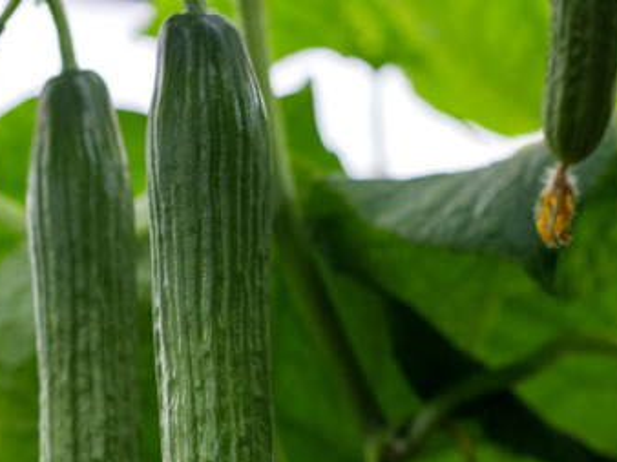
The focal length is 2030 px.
* **the large green leaf at (512, 196) z distance from camera:** 58.6 cm
* **lens-to-spot at pixel (610, 384) distance:** 83.4 cm
* **depth at the cucumber at (209, 375):** 50.1 cm
* **distance from camera to the spot at pixel (187, 453):** 49.9 cm
* **the dried yellow blossom at (555, 207) z distance from camera:** 50.8 cm
